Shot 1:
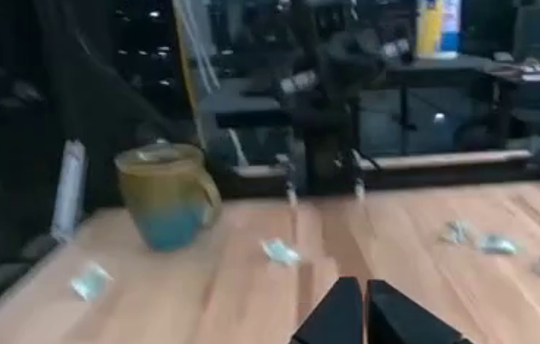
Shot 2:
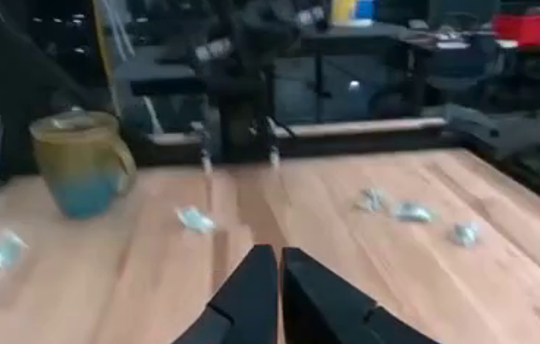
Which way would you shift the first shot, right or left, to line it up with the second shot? left
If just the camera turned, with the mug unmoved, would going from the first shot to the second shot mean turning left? no
